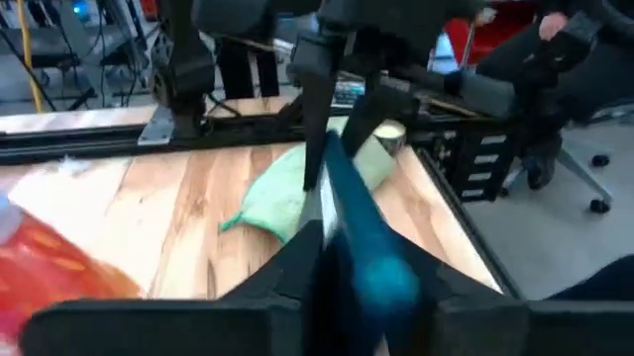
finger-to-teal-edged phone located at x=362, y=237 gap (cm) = 3.3
